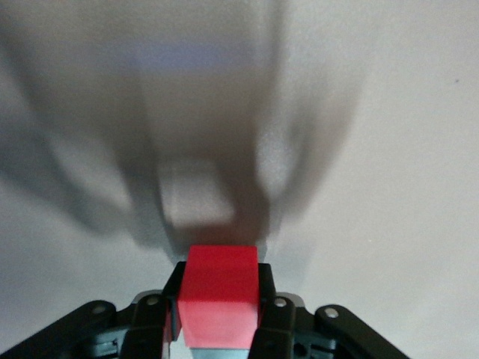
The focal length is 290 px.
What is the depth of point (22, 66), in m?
0.088
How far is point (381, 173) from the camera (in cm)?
12.8
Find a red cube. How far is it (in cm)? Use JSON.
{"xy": [219, 295], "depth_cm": 11.6}
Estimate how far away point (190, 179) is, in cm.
12.2
